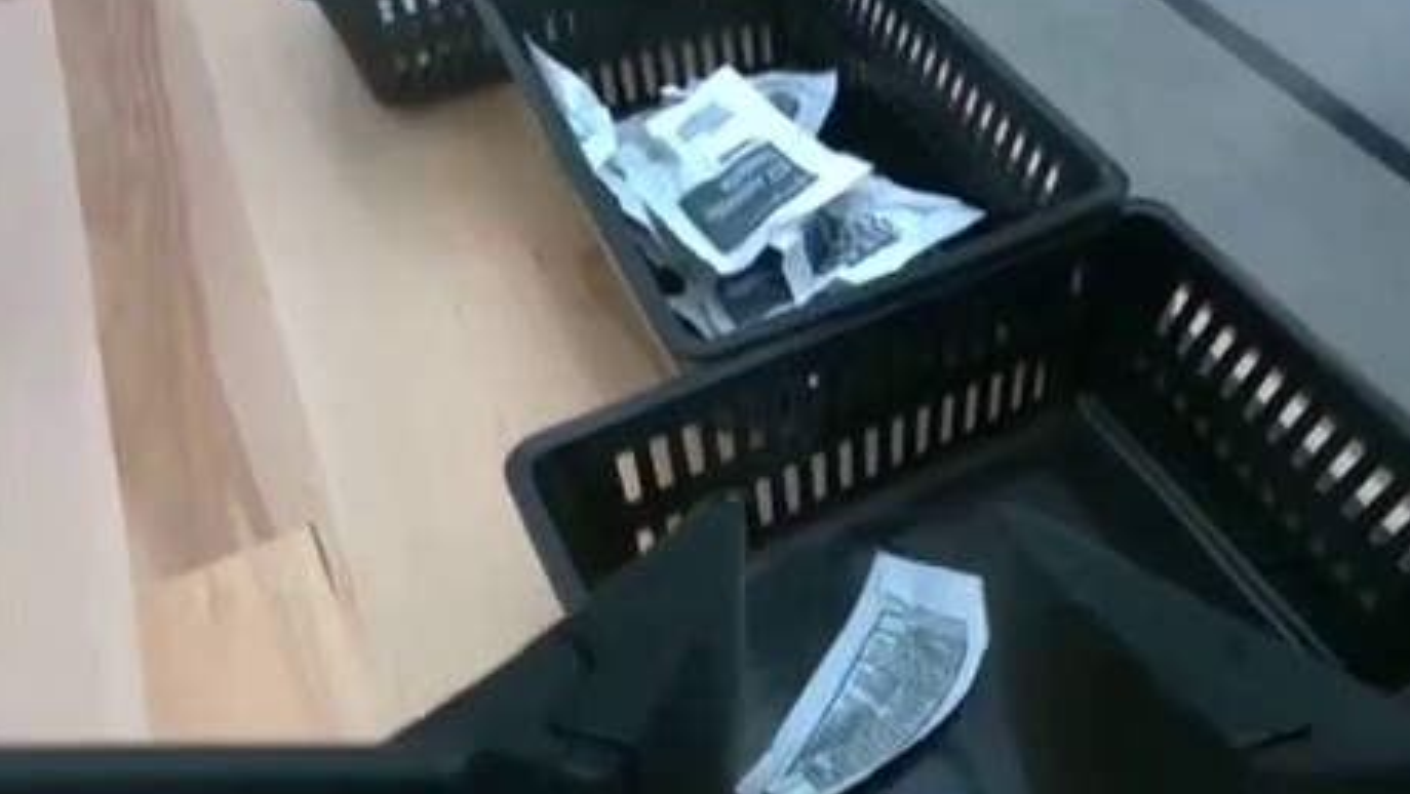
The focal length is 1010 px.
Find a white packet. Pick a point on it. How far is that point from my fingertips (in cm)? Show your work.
Where the fingertips would meet: at (868, 539), depth ≈ 10.9 cm
White packet: at (888, 684), depth ≈ 19.6 cm
Forward = object depth − fingertip depth = 19.6 − 10.9 = 8.7 cm
Right of the fingertips ≈ 1.2 cm
Down from the fingertips ≈ 4.3 cm
Distance = √(forward² + right² + down²) = √(8.7² + 1.2² + 4.3²) = 9.8 cm
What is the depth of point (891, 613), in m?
0.210
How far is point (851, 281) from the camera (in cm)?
23.7
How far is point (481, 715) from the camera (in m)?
0.062
